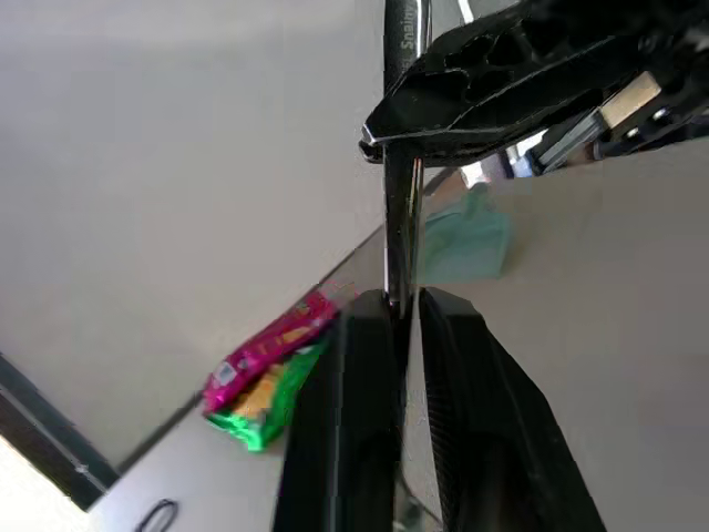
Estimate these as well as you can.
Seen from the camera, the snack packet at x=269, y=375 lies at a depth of 50 centimetres.
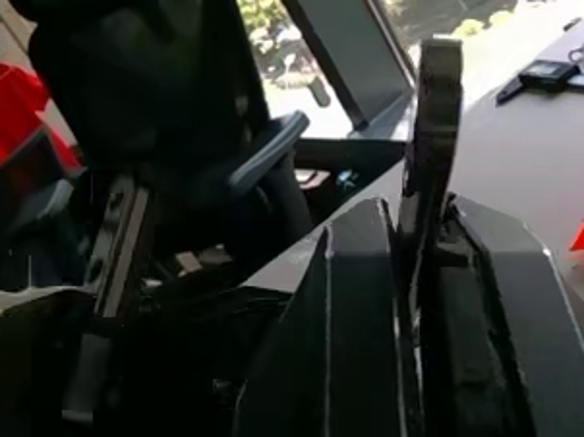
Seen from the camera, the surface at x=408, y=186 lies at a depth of 8 centimetres.
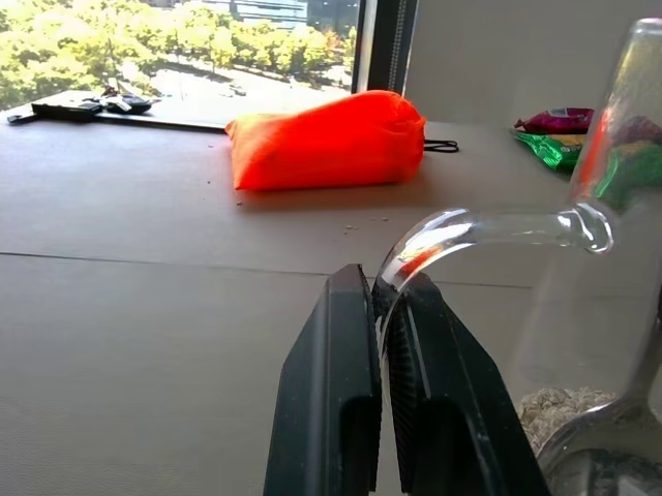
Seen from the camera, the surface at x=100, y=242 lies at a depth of 22 centimetres.
